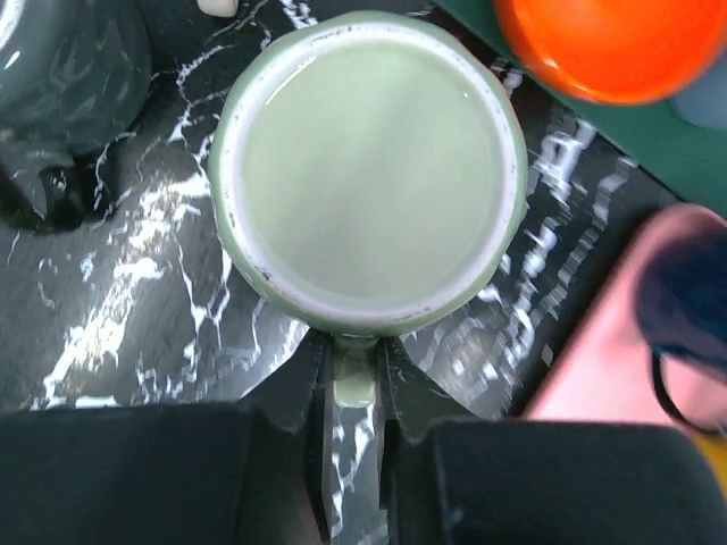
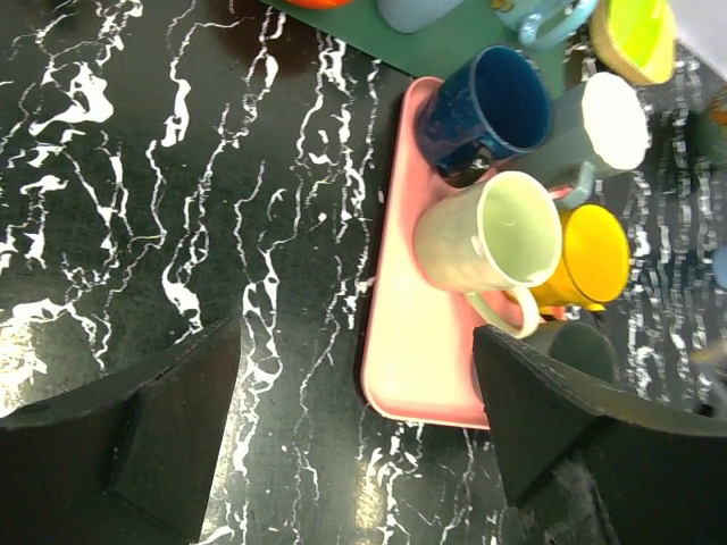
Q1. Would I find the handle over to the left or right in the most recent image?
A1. right

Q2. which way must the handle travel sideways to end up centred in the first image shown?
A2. right

